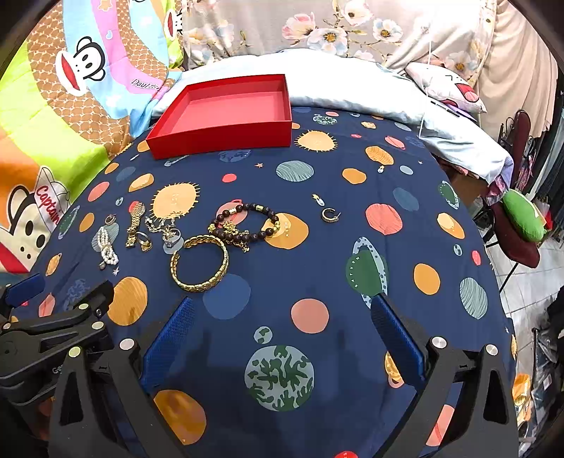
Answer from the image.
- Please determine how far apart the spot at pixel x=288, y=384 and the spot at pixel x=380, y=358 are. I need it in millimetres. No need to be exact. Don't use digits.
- seventy-four millimetres
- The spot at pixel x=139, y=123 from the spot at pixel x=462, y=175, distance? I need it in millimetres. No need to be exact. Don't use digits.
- nine hundred ten millimetres
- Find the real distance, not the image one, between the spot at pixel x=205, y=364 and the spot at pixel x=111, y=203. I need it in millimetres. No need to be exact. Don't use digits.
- two hundred seventy-three millimetres
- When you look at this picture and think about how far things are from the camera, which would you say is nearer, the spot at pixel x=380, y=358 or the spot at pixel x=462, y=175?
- the spot at pixel x=380, y=358
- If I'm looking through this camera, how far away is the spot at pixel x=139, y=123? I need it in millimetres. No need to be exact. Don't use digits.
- four hundred twenty millimetres
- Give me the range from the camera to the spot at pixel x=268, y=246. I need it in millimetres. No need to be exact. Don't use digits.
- two hundred eight millimetres
